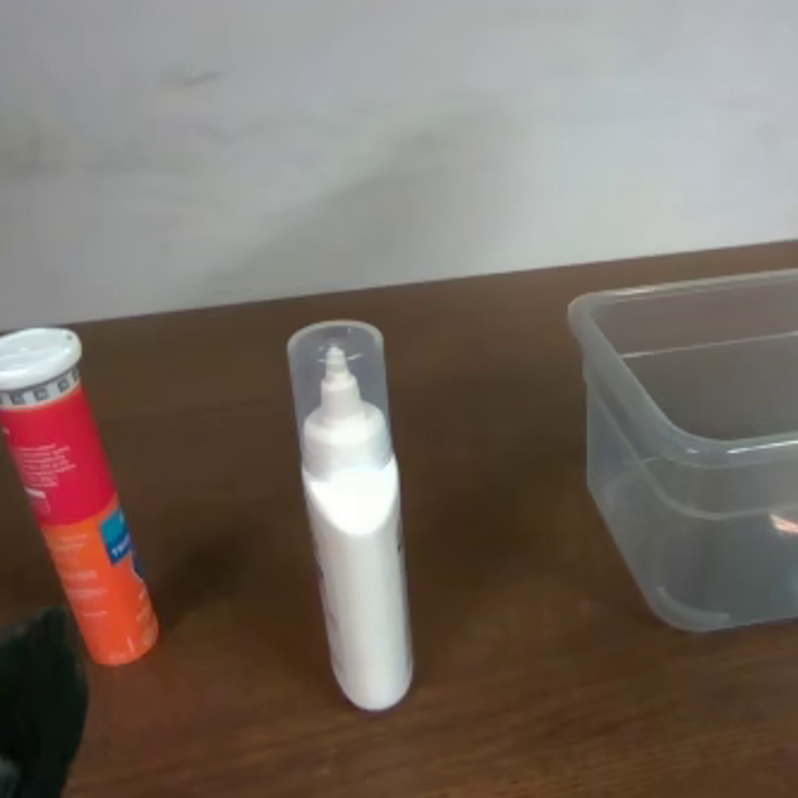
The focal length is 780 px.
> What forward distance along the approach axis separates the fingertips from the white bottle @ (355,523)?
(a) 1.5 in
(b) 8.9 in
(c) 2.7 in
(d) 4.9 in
(d) 4.9 in
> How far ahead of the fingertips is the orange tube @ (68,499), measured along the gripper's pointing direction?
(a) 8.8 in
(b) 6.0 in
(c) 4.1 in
(b) 6.0 in
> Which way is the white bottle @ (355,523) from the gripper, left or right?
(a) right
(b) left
(b) left
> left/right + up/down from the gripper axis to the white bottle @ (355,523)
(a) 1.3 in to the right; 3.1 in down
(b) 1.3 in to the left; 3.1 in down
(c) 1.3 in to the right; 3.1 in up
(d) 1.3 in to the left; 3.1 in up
(b) 1.3 in to the left; 3.1 in down
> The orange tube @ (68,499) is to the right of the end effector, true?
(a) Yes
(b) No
(b) No
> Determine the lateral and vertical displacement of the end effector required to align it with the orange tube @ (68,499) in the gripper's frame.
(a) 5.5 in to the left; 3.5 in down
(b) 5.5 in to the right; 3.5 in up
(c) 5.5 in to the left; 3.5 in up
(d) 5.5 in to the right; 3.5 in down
(a) 5.5 in to the left; 3.5 in down
